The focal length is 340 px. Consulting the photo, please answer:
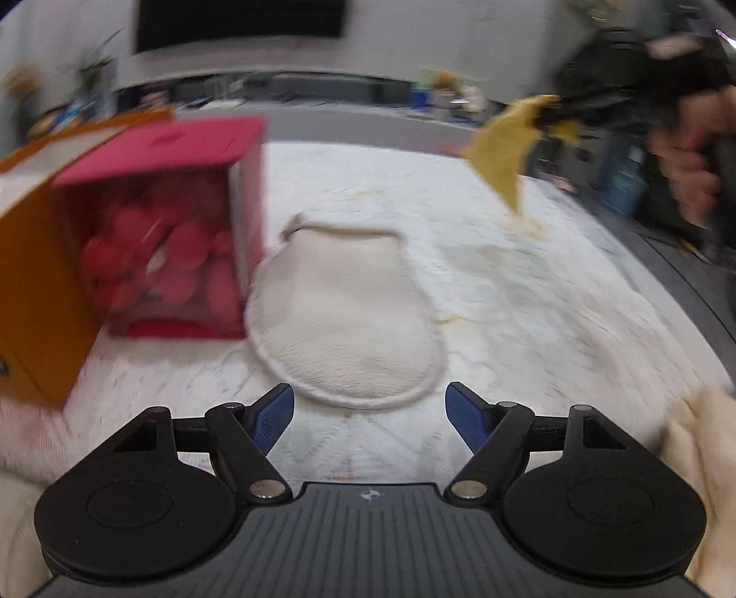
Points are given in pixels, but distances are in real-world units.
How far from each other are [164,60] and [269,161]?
178.8 centimetres

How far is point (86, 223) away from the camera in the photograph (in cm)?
12.5

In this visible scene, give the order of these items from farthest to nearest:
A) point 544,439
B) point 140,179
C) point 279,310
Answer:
point 279,310
point 140,179
point 544,439

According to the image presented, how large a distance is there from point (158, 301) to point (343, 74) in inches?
73.11

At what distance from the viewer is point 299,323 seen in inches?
7.45

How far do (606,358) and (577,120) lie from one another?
0.594ft

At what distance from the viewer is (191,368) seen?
15.6 centimetres

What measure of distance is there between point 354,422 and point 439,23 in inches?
79.30

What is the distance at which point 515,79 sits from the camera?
1568 millimetres

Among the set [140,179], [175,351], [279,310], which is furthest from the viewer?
[279,310]

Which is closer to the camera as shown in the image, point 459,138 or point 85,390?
point 85,390

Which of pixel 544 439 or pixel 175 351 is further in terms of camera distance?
pixel 175 351

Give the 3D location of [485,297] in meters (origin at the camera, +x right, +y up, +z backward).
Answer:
(0.080, 0.006, -0.228)

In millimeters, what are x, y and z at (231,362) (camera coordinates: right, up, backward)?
(-70, -28, -163)

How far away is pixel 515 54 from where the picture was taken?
4.787 feet

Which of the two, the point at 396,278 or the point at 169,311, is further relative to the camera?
the point at 396,278

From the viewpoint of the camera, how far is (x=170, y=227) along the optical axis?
0.140 m

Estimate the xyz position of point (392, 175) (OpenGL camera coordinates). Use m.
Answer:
(0.028, 0.161, -0.398)

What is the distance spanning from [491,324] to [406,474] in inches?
4.50

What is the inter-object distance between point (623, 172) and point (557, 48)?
100.2 centimetres

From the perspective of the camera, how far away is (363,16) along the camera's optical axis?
4.295 ft

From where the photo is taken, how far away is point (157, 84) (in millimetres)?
1368

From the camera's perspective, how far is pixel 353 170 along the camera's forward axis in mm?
397
